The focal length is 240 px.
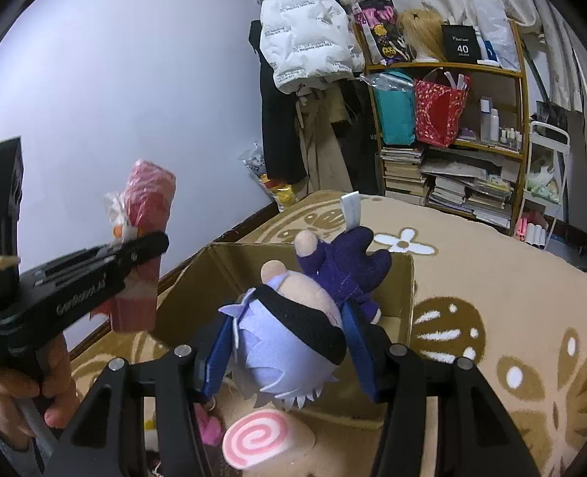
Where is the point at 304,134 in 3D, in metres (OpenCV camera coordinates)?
(0.050, -0.477, 1.014)

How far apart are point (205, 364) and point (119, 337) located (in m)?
0.453

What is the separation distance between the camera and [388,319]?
0.258 m

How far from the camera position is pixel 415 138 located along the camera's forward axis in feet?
2.758

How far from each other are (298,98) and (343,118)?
0.231 meters

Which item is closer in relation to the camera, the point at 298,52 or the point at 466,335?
the point at 466,335

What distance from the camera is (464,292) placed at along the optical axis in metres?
0.256

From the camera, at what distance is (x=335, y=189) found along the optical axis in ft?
3.817

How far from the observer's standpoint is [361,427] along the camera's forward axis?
161 millimetres

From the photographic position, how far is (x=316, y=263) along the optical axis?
0.120 meters

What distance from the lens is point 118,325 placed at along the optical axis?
13.2 centimetres

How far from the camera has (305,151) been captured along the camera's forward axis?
1079mm

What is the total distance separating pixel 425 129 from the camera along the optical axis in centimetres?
74.2

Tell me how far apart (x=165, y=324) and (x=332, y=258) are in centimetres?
21.6

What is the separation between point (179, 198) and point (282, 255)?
99.5 cm

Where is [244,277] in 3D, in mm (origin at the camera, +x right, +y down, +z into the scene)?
(-66, 52, 313)

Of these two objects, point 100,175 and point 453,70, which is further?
point 100,175

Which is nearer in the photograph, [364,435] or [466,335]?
[364,435]

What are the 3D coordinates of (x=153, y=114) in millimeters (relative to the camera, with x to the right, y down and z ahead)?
(-636, -574, 837)

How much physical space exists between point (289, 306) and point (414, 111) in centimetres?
96.6

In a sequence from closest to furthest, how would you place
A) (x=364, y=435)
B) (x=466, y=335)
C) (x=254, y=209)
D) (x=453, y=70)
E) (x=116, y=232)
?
(x=116, y=232) < (x=364, y=435) < (x=466, y=335) < (x=453, y=70) < (x=254, y=209)

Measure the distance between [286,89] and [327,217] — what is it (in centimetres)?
55.6

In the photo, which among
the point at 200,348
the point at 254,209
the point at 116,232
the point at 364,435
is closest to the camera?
the point at 200,348
